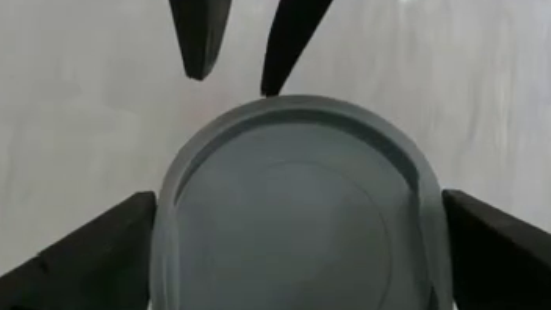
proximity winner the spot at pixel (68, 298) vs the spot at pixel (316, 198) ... the spot at pixel (68, 298)
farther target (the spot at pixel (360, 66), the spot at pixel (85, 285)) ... the spot at pixel (360, 66)
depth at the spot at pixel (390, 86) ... 175 millimeters
